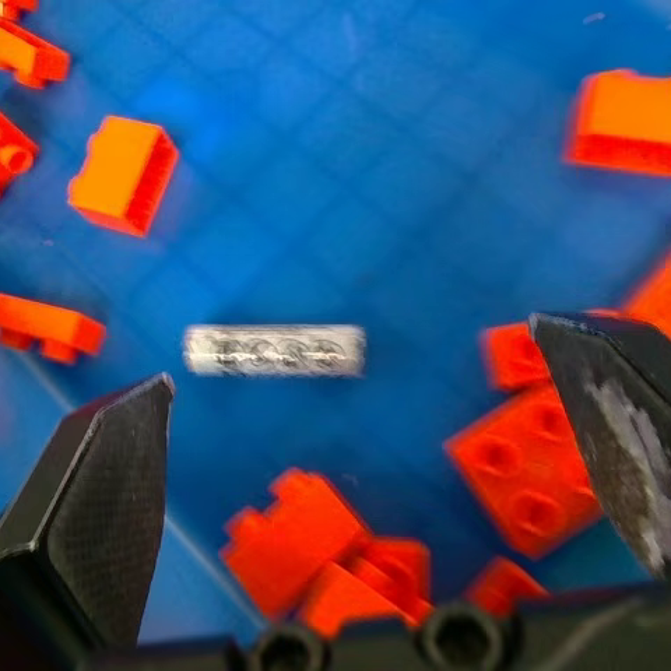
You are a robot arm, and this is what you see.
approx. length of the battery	0.05 m
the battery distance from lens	0.14 m
